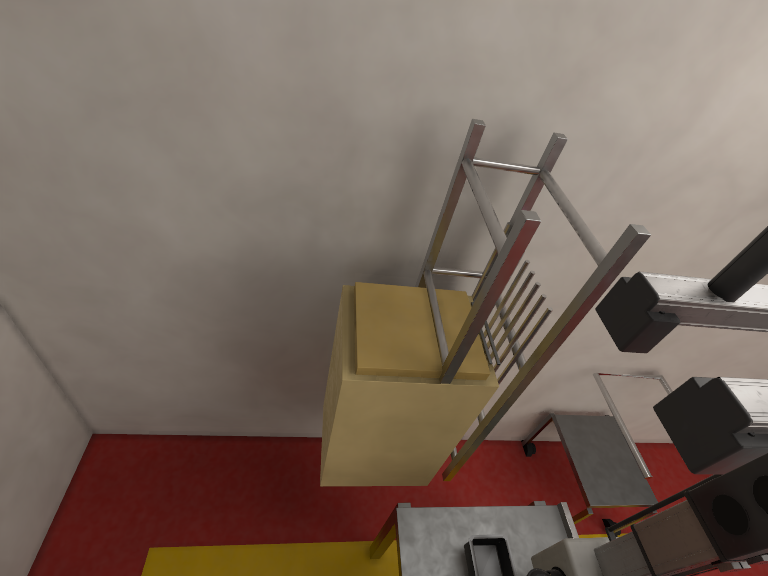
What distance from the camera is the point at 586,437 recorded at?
100.33 inches

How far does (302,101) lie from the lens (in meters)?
1.18

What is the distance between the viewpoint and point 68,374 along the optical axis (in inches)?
80.79

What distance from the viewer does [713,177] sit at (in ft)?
4.80

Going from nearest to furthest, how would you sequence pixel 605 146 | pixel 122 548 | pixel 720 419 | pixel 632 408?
1. pixel 720 419
2. pixel 605 146
3. pixel 122 548
4. pixel 632 408

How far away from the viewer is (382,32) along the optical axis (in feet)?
3.50

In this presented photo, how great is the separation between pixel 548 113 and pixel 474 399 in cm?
94.2

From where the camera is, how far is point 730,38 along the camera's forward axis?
1135 millimetres

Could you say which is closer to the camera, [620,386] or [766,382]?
[766,382]

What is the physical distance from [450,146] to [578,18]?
1.526ft

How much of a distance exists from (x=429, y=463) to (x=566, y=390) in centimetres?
127.9

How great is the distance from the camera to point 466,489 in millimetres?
2695

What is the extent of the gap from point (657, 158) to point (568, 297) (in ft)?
2.31

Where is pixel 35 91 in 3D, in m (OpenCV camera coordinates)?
(-0.969, -0.547, 1.112)

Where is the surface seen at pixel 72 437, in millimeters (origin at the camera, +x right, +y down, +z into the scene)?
(-1782, 855, 2287)

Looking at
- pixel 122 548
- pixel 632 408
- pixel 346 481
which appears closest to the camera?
pixel 346 481

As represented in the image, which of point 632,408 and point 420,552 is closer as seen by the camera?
point 420,552

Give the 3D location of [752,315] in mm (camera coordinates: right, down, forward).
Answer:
(422, 31, 458)

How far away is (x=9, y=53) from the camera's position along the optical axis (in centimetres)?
104.5

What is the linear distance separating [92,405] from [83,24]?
6.716 feet

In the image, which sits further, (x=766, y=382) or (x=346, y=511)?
(x=346, y=511)

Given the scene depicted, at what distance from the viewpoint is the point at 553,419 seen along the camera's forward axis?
2.63 metres

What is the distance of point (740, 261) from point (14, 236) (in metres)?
2.00
